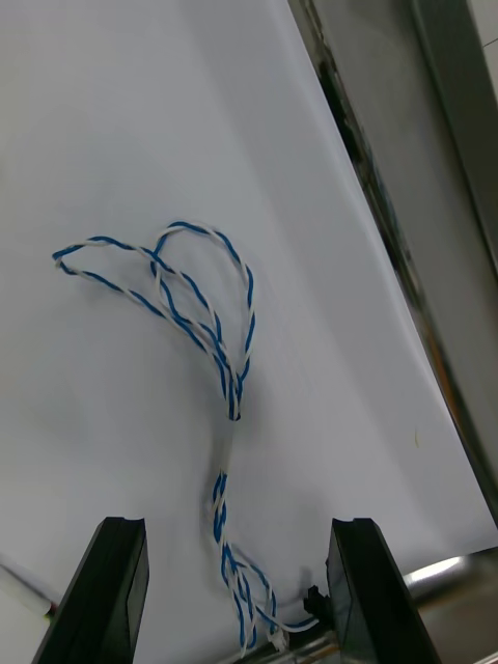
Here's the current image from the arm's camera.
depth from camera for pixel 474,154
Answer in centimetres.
8.9 cm
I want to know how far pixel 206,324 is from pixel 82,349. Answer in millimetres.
37 mm
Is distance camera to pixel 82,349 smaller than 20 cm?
yes
